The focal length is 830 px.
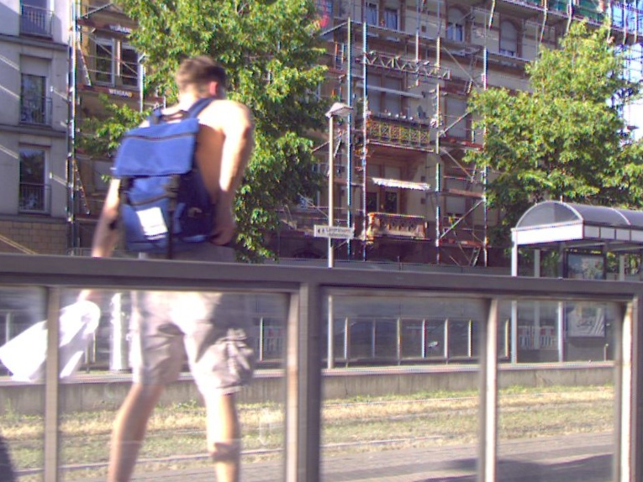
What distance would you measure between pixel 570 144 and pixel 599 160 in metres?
1.47

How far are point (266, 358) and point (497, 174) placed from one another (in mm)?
33523

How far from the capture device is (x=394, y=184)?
34670 mm

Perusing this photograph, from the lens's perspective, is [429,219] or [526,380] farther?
[429,219]

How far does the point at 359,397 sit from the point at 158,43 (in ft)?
26.9

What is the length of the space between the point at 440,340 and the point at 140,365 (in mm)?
14471

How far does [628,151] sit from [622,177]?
0.93m

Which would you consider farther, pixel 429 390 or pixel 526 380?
pixel 526 380

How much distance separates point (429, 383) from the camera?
13186 millimetres

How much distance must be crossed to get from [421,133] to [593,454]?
29888 millimetres

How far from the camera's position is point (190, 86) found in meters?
2.96

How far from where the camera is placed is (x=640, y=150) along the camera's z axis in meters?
32.2

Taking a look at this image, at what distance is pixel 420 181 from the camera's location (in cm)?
3366

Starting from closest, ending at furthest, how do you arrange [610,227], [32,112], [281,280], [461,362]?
1. [281,280]
2. [461,362]
3. [610,227]
4. [32,112]

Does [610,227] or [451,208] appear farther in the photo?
[451,208]

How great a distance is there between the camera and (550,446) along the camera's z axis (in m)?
4.88

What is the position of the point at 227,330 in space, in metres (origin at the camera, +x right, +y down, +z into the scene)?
(-0.34, 0.30, 2.90)

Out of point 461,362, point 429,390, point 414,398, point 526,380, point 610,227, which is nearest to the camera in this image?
point 461,362

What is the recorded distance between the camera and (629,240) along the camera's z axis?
64.9 feet

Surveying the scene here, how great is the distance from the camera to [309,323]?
1965mm

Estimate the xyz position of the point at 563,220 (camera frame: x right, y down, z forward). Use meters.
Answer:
(4.69, -0.36, 16.37)

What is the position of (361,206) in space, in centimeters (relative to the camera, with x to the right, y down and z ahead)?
(151, -125, 3236)

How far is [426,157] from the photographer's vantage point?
116ft
